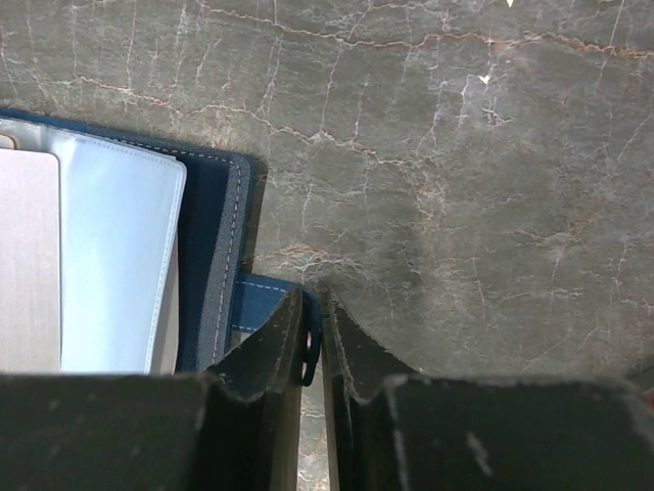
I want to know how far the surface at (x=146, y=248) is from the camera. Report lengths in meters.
Around 0.141m.

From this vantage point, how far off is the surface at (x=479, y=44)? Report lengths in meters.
Depth: 0.138m.

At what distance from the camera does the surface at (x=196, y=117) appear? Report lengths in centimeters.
I'd say 14.9cm.

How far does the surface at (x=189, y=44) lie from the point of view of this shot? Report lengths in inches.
The camera is 5.7in from the surface at (x=189, y=44).

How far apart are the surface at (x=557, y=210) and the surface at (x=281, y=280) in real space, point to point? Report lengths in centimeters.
Approximately 9.5cm.

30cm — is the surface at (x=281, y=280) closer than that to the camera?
yes

